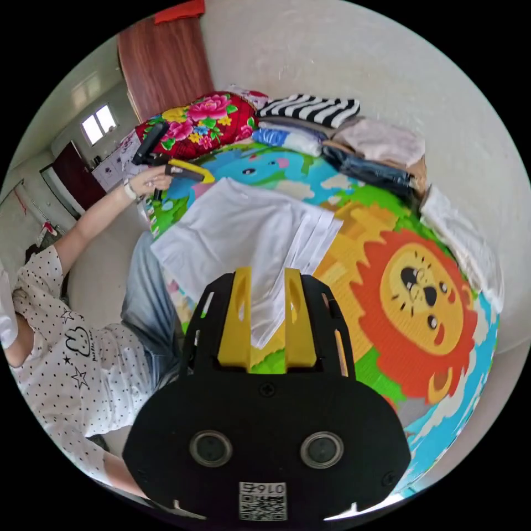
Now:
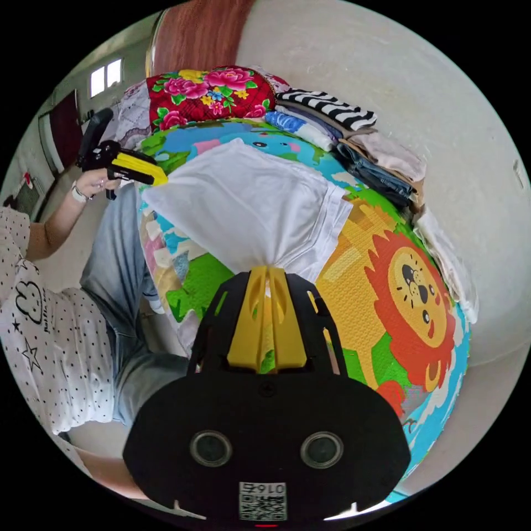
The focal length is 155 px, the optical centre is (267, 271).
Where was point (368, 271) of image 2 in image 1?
[354, 286]
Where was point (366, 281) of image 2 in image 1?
[351, 297]
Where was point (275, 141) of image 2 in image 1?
[264, 162]
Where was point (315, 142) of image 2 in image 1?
[303, 150]
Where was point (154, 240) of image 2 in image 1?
[170, 284]
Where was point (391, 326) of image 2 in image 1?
[380, 340]
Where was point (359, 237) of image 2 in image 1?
[347, 249]
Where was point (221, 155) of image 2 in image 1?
[211, 198]
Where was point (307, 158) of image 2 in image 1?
[296, 171]
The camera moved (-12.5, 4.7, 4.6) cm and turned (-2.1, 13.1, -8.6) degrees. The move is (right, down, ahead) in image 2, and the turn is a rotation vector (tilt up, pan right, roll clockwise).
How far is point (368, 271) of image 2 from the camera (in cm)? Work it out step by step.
Match in image 1: (354, 286)
Lens distortion: too large to triangulate
Estimated depth: about 32.7 cm
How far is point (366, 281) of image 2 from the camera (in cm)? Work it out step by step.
Match in image 1: (351, 297)
Lens distortion: too large to triangulate
Estimated depth: about 31.4 cm
